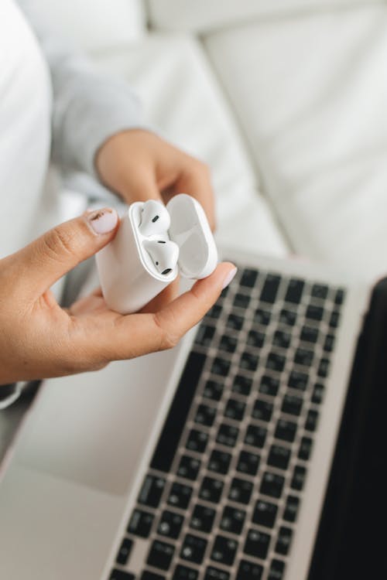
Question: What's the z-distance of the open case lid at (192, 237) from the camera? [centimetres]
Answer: Approximately 43.8cm.

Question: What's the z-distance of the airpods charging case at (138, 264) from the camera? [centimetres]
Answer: Approximately 43.2cm.

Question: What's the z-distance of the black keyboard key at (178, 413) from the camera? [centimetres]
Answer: Approximately 57.9cm.

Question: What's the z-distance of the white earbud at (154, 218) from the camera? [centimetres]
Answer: Approximately 43.3cm.

